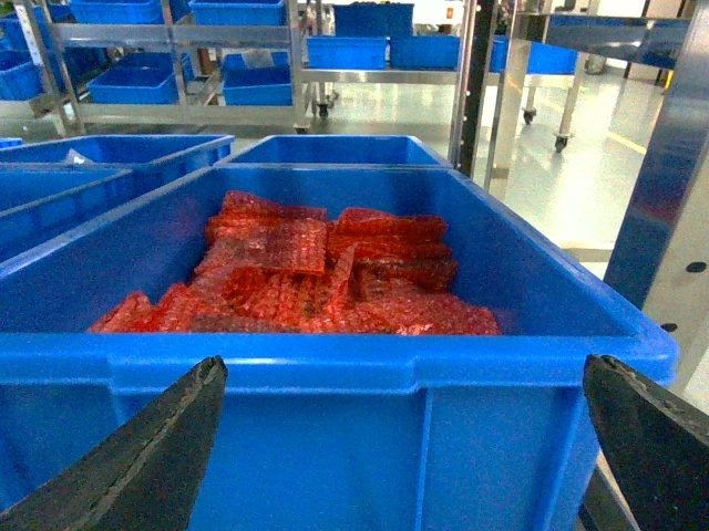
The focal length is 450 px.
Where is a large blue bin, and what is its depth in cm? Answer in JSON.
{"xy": [296, 146], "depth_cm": 104.1}
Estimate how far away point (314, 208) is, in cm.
59.2
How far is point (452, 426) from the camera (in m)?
0.205
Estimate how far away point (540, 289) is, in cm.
29.9
